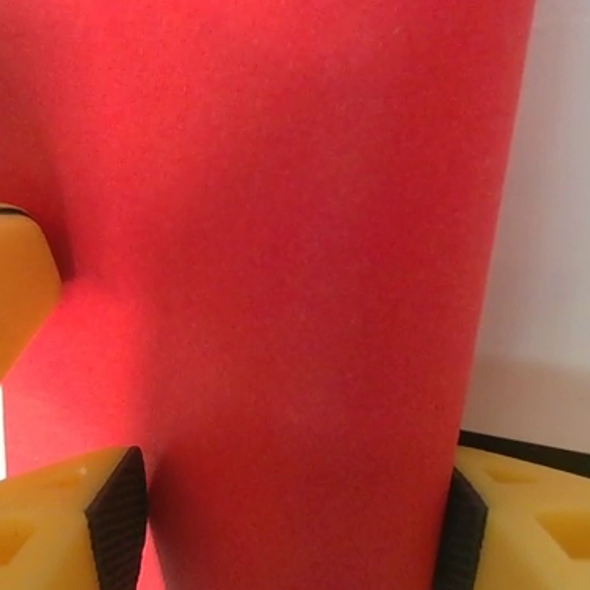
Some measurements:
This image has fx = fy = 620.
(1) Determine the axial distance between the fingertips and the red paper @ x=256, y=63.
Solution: 1.2 cm more.
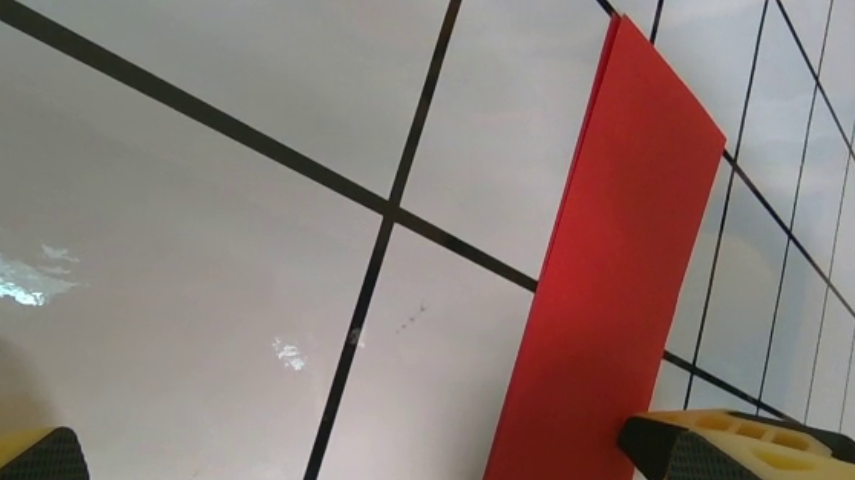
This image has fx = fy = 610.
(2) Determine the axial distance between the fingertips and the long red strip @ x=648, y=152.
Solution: 15.3 cm more.
